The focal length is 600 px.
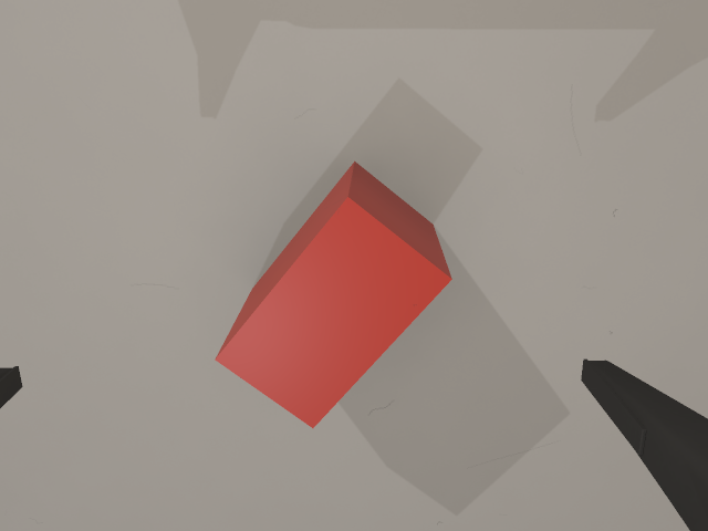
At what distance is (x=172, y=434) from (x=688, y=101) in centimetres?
20.7

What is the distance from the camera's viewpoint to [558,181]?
7.43 inches

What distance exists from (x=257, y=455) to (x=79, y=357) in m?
0.07

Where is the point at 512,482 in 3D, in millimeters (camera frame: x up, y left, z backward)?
(-82, -60, -227)

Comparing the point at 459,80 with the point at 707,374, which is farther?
the point at 707,374

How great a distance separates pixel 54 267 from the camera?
0.669 ft

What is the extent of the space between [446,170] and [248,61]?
2.72 inches

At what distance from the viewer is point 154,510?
0.777 ft

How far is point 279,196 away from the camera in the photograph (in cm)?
19.3

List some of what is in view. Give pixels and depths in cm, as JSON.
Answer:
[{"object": "block", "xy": [336, 298], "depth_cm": 14.9}]

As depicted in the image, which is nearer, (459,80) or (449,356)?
(459,80)

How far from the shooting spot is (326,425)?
0.725ft

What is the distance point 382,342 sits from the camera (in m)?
0.15

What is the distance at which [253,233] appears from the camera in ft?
0.65

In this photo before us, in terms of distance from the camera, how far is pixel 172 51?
179 millimetres

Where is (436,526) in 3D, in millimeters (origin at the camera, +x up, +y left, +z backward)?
(-101, -32, -234)

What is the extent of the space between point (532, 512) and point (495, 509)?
0.01 meters
